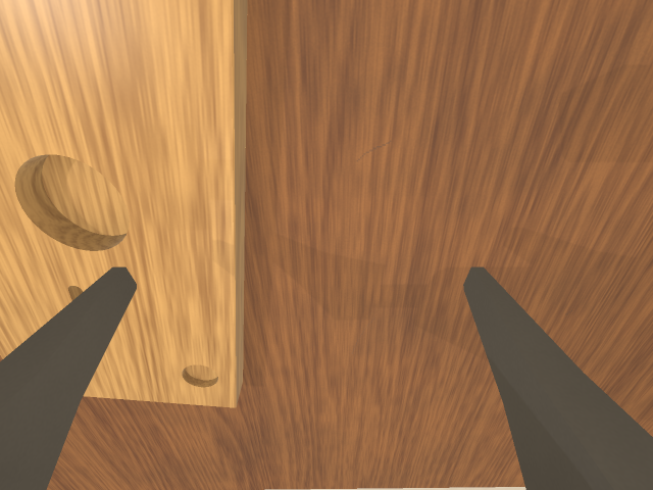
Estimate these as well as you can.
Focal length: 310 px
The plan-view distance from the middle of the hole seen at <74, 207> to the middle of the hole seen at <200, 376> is 4.0 inches.
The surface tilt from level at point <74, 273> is 0 degrees.
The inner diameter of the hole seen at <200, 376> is 0.8 inches.
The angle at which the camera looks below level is 58 degrees.
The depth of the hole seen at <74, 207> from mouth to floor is 0.5 inches.
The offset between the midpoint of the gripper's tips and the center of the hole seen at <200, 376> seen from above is 4.1 inches.
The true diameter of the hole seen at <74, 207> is 1.5 inches.
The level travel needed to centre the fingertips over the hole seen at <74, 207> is 3.3 inches.
